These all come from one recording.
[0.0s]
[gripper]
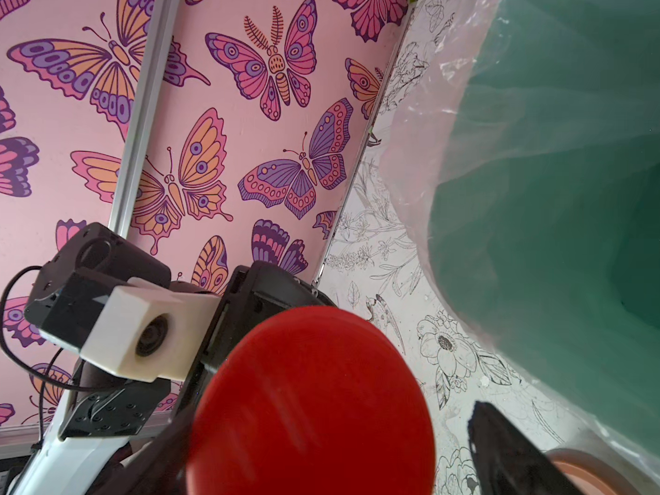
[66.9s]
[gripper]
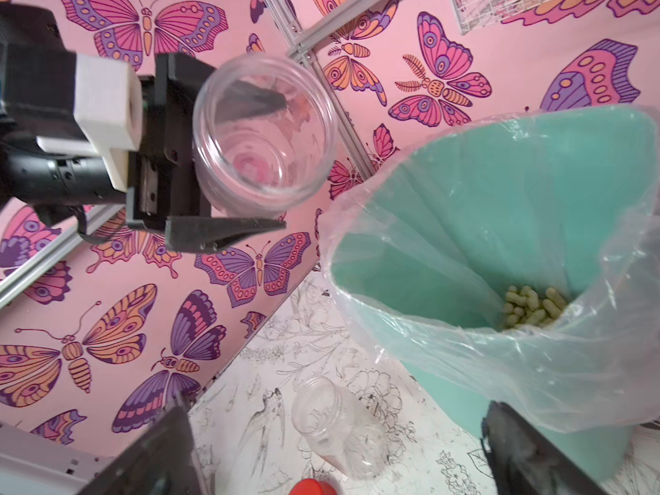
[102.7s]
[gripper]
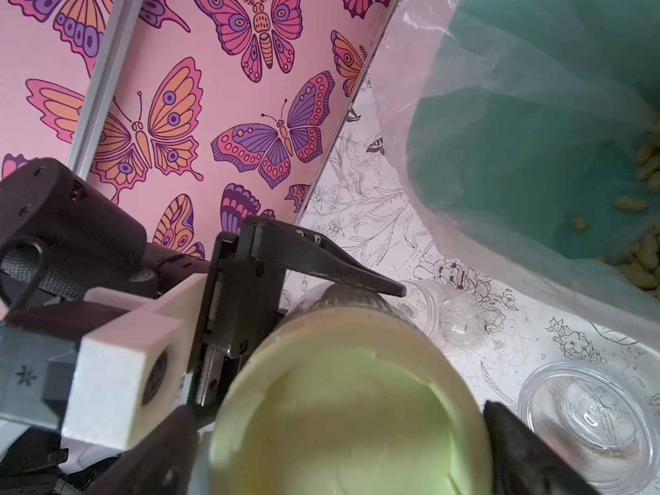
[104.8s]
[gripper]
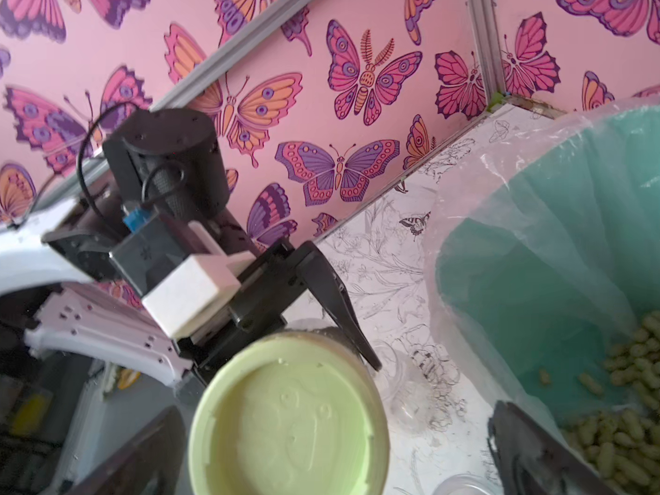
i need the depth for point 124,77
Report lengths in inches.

21.5 inches

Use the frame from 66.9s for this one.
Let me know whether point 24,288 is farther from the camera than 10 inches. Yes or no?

yes

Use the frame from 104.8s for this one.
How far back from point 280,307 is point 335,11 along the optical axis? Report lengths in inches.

14.2 inches

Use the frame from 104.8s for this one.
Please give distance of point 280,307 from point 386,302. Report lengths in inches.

14.4 inches

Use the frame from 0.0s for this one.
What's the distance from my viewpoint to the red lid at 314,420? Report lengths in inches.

3.1 inches

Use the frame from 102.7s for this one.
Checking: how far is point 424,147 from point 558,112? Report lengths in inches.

4.7 inches

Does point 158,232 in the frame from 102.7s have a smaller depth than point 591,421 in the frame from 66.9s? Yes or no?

no

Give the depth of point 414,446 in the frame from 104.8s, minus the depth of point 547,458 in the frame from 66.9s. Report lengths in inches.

13.2 inches

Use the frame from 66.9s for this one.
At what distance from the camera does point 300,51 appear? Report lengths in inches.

29.4 inches

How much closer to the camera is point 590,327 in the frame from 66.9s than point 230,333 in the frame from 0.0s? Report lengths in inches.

2.1 inches

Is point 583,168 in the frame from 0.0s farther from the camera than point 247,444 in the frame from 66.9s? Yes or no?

no

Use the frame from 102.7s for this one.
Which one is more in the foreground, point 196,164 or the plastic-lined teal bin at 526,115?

the plastic-lined teal bin at 526,115

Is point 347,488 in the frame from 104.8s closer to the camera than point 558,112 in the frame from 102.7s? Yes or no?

yes

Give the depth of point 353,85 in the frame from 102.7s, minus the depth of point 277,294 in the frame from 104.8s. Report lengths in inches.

20.3 inches

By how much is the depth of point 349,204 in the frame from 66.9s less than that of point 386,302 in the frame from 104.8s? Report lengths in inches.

8.6 inches

